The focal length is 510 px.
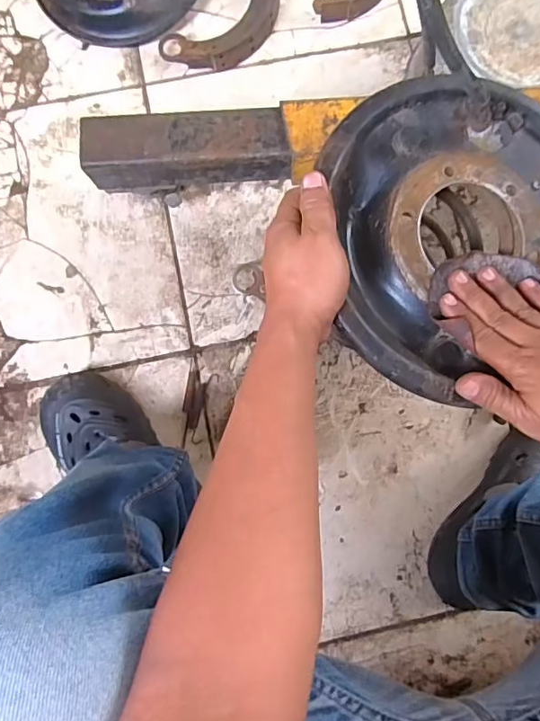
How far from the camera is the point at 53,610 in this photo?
9.86 inches

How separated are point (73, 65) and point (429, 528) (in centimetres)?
82.6

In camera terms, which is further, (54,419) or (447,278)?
(54,419)

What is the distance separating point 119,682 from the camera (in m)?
0.250

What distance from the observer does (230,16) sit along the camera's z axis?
753 millimetres

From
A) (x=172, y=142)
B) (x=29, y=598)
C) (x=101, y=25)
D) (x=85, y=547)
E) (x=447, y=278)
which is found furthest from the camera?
(x=101, y=25)

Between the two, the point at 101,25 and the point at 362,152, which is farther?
the point at 101,25

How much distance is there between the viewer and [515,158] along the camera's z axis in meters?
0.419

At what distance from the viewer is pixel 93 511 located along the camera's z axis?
0.423 meters

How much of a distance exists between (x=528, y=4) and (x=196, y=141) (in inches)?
17.82

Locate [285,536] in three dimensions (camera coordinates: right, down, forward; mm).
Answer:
(9, 93, 277)

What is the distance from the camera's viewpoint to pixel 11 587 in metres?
0.259

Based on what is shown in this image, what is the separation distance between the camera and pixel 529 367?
346mm

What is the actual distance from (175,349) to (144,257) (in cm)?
13.8

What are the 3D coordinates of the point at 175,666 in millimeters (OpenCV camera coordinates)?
(-42, 138, 241)

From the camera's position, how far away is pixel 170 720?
8.94 inches

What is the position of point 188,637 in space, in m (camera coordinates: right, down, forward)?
(-0.037, 0.128, 0.246)

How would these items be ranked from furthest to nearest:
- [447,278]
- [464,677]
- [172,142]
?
[464,677] → [172,142] → [447,278]

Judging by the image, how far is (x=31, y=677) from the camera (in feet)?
0.749

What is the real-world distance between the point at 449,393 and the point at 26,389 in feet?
1.900

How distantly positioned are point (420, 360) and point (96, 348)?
48.7 centimetres

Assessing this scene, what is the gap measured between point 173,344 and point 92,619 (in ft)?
1.580

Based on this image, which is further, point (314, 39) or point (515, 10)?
point (314, 39)
